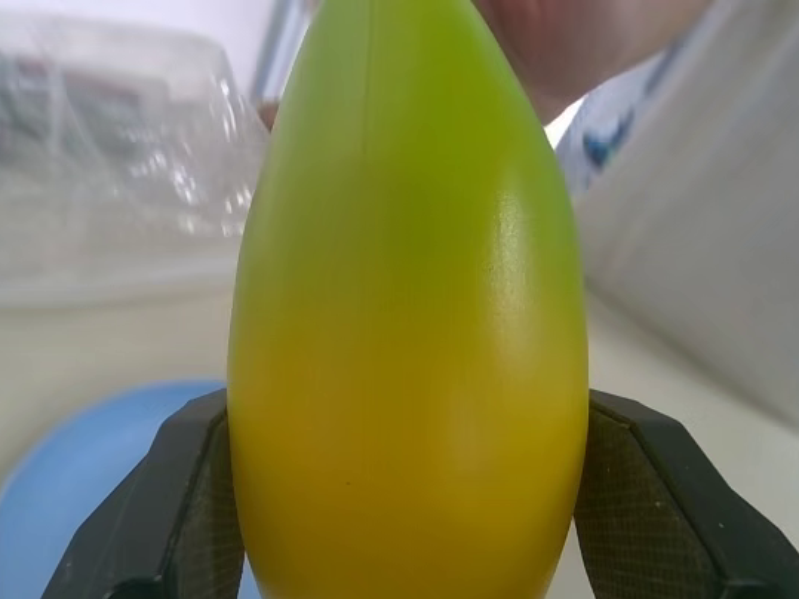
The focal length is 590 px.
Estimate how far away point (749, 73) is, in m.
0.50
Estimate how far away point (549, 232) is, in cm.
7.1
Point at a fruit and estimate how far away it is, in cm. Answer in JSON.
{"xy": [408, 381], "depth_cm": 6.6}
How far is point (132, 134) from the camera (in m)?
0.41
